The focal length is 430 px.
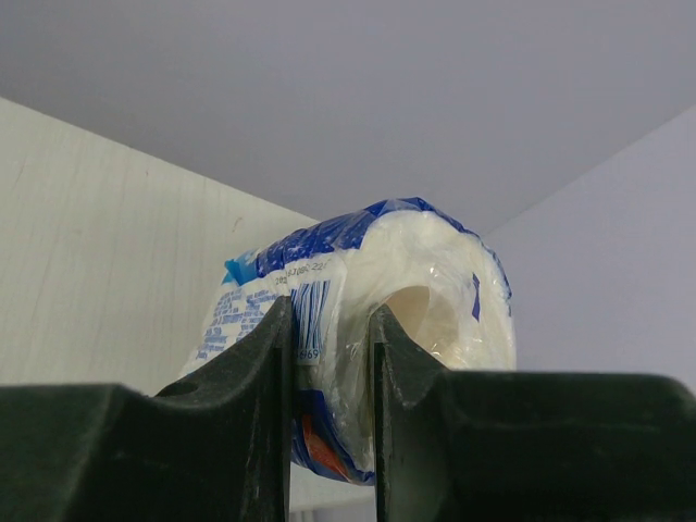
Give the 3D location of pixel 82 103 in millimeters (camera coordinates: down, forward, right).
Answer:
(-115, 315, -204)

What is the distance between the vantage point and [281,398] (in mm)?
82

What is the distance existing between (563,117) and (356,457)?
387mm

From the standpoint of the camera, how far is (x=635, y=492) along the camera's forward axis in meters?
0.030

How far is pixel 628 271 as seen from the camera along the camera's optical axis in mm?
408

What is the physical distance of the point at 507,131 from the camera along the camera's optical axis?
0.406 meters

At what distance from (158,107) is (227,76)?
0.198 ft

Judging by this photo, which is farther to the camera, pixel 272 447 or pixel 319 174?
pixel 319 174

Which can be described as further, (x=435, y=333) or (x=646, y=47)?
(x=646, y=47)

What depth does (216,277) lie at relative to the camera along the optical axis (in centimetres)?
25.4

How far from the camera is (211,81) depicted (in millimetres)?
319

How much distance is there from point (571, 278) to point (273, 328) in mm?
417

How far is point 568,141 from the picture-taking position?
42.4 cm

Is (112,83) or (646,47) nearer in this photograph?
(112,83)

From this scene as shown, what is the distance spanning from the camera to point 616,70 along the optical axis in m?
0.358

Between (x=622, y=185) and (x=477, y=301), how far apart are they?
0.357m

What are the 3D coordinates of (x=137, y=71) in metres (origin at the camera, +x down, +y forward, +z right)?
(-0.133, 0.303, -0.156)
